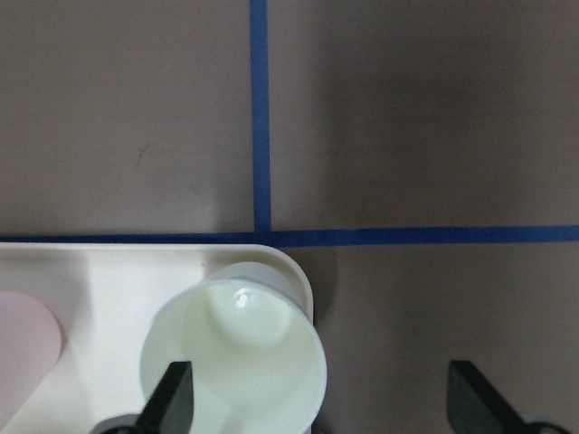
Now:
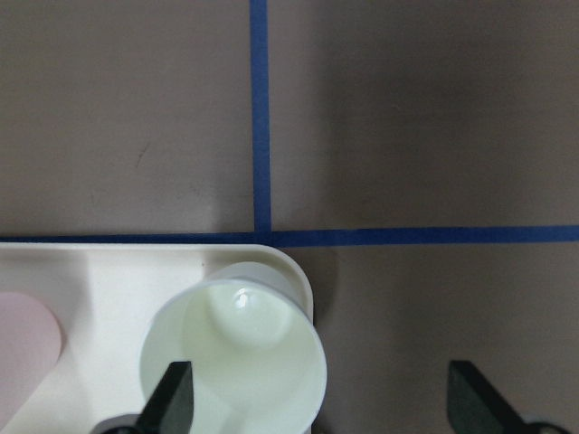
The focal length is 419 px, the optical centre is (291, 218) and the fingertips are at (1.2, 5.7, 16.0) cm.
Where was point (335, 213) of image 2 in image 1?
[335, 213]
